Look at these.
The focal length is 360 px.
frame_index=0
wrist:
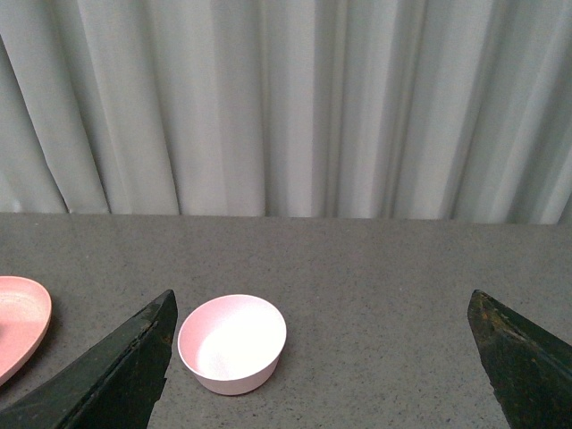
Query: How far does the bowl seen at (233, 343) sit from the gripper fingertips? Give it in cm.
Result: 37.3
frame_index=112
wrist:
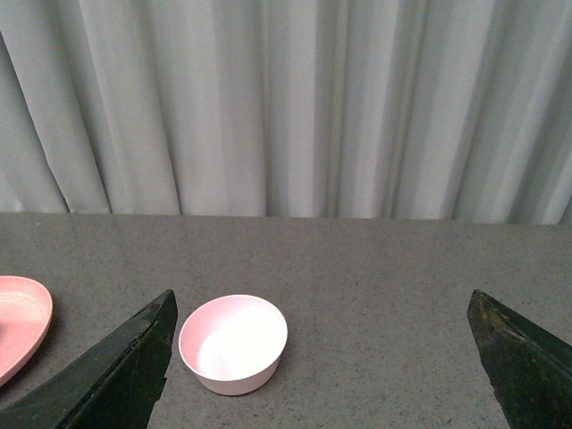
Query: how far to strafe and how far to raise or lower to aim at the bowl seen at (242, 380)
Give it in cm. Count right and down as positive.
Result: [-5.3, +25.0]
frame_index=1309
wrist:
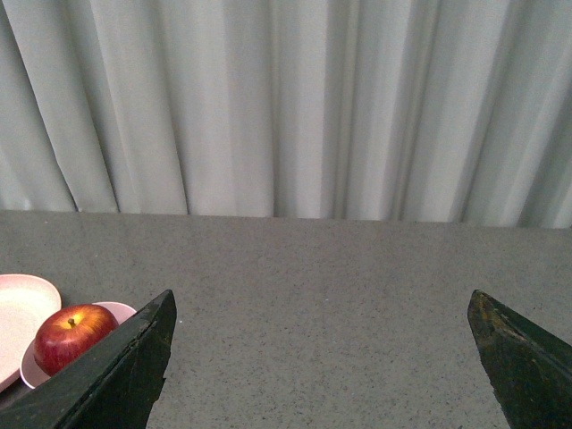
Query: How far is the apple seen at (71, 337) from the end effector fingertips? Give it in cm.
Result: 34.0
